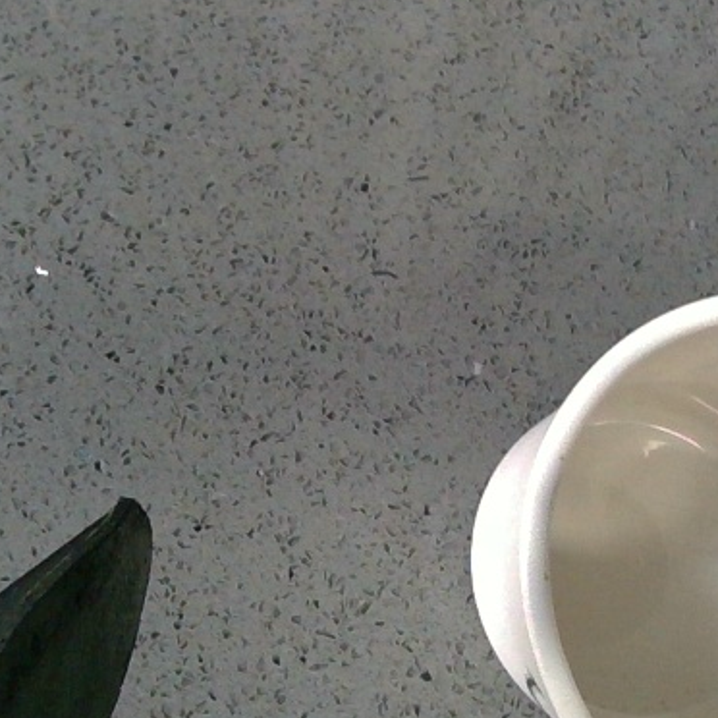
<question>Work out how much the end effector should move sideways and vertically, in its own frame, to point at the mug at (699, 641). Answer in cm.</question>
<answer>7.0 cm to the right / 8.6 cm down</answer>
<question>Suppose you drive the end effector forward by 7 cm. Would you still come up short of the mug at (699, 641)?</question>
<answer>no</answer>
